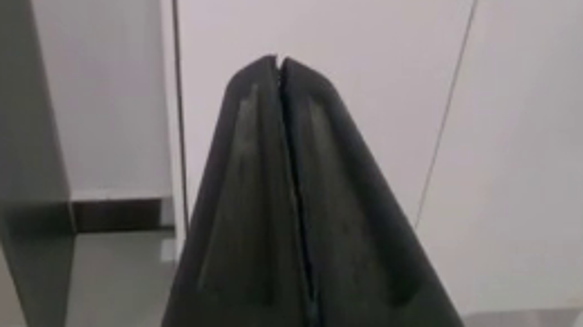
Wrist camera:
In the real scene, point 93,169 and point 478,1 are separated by 29 inches, point to point.
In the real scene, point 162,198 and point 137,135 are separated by 5 inches, point to point.
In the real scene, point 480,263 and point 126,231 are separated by 24 inches, point to point.
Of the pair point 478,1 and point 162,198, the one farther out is point 162,198.
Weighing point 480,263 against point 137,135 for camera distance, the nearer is point 480,263.
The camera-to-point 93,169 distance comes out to 47 inches.
